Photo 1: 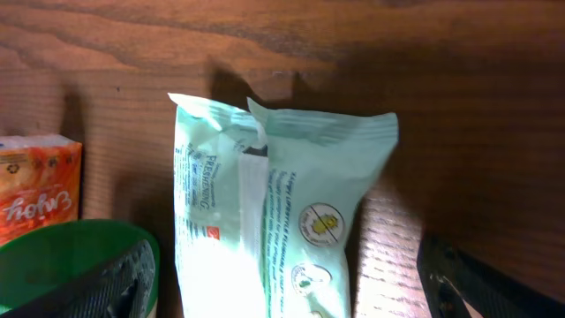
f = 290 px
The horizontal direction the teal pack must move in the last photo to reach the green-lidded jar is left.
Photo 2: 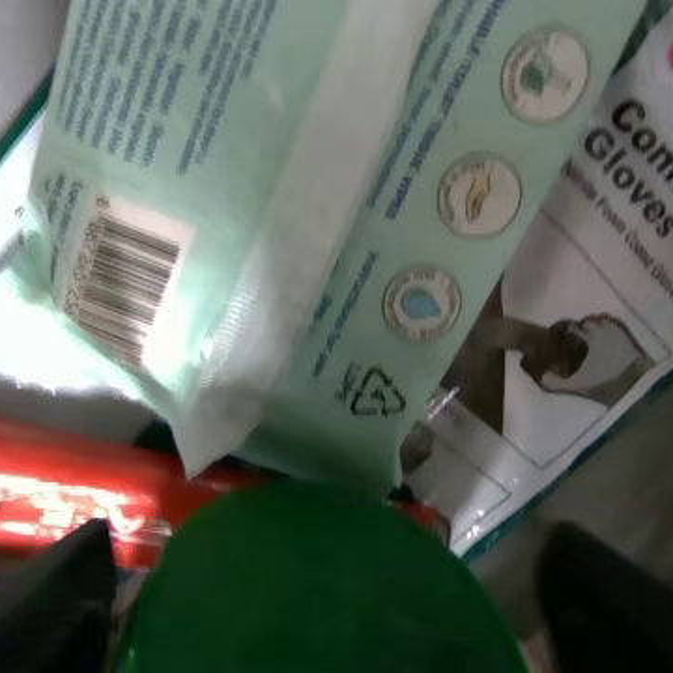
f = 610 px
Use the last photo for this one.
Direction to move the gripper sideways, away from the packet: right.
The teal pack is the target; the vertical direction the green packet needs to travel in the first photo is up.
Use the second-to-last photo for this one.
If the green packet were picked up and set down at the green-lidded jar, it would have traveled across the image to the left.
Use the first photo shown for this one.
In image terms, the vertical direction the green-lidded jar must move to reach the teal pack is up.
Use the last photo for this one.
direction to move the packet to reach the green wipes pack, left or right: right
